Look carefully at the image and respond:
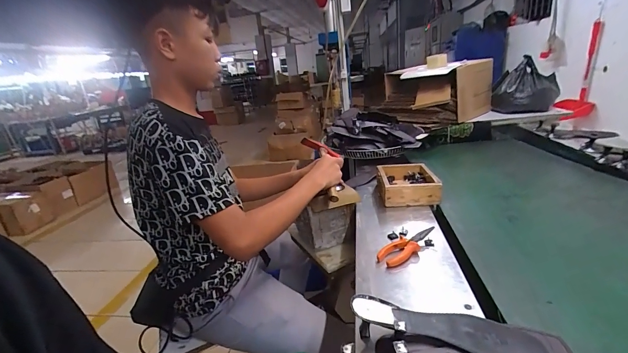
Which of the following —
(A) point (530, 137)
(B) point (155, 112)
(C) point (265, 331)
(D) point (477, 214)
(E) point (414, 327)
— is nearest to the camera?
(E) point (414, 327)

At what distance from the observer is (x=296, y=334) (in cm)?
70.0

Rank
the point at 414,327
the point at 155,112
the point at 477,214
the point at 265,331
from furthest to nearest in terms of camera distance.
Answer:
the point at 477,214, the point at 265,331, the point at 155,112, the point at 414,327

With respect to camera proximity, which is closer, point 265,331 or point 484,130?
point 265,331

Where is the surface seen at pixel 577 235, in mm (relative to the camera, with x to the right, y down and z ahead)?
(573, 128, 657)

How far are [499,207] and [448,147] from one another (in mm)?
714

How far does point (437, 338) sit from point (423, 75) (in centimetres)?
153.4

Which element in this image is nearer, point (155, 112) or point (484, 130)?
point (155, 112)

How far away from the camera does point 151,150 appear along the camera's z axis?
1.935 feet

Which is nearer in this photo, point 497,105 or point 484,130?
point 484,130

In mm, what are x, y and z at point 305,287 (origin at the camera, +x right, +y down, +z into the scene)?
(-32, 430, 1170)

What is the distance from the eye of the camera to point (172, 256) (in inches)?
27.61

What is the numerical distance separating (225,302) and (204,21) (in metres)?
0.66

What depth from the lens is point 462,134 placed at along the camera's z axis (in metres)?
1.54

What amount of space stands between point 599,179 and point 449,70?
0.84 m

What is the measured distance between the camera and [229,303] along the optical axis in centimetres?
69.4

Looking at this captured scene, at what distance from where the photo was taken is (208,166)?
61.8 centimetres

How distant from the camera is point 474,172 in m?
1.06

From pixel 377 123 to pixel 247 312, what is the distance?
842 millimetres

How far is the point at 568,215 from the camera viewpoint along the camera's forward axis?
72.7cm

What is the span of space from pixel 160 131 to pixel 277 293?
18.15 inches

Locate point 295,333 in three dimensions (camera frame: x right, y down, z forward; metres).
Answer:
(-0.043, 0.365, 0.700)

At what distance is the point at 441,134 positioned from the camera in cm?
155.7
